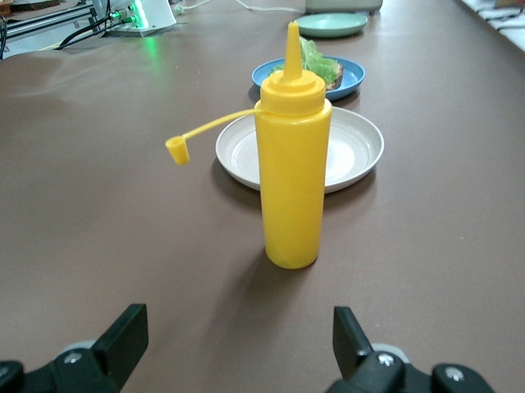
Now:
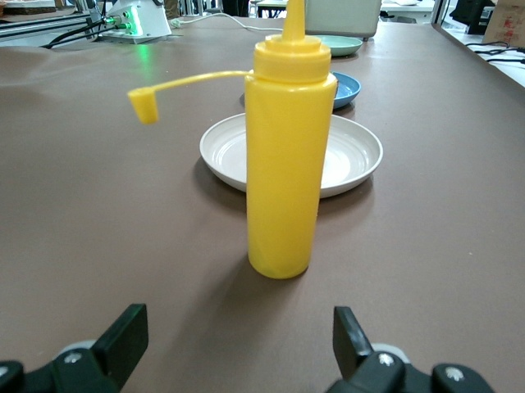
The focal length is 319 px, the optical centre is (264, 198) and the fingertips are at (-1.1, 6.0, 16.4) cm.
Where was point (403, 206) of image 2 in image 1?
[403, 196]
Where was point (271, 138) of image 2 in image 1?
[279, 160]
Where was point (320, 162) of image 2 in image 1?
[322, 174]
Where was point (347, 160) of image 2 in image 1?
[351, 152]
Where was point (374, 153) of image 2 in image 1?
[377, 146]
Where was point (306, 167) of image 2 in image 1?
[310, 182]
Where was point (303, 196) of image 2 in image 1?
[309, 203]
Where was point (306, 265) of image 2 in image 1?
[315, 256]
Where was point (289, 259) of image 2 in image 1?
[300, 253]
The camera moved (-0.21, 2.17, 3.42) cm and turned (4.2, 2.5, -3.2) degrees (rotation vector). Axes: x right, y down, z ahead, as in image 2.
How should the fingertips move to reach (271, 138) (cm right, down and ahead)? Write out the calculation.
In image 1: (279, 160)
Lens distortion: small
With the camera's turn undone = (279, 160) rotated by (-4.2, -2.5, 3.2) degrees = (266, 184)
Parallax in y = 184 - 138 = 46 px
Pixels from centre = 184 - 198 = -14 px
Depth = (focal length × move down - pixels from centre × move ahead) / parallax = (319 × 2.17 - (-14) × 3.42) / 46 = (692.23 - (-47.88)) / 46 = 740.11 / 46 = 16.1 cm
Right of the camera = (x - centre x) × depth / focal length = (271 - 264) × 16.1 / 319 = 0.4 cm
Down from the camera = (y - centre y) × depth / focal length = (138 - 198) × 16.1 / 319 = -3.0 cm
Offset = (right, down, depth) - fingertips = (0.4, -3.0, 16.1) - (-1.1, 6.0, 16.4) = (1.5, -9.0, -0.3) cm
If I closed now, would that point be between the fingertips? no
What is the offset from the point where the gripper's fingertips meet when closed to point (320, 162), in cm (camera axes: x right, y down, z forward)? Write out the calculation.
In image 1: (322, 174)
Lens distortion: small
With the camera's turn undone = (322, 174) rotated by (-4.2, -2.5, 3.2) degrees = (308, 200)
Parallax in y = 200 - 162 = 38 px
Pixels from centre = 200 - 198 = 2 px
Depth = (focal length × move down - pixels from centre × move ahead) / parallax = (319 × 2.17 - 2 × 3.42) / 38 = (692.23 - 6.84) / 38 = 685.39 / 38 = 18.0 cm
Right of the camera = (x - centre x) × depth / focal length = (320 - 264) × 18.0 / 319 = 3.2 cm
Down from the camera = (y - centre y) × depth / focal length = (162 - 198) × 18.0 / 319 = -2.0 cm
Offset = (right, down, depth) - fingertips = (3.2, -2.0, 18.0) - (-1.1, 6.0, 16.4) = (4.3, -8.0, 1.6) cm
If I closed now, would that point be between the fingertips? no
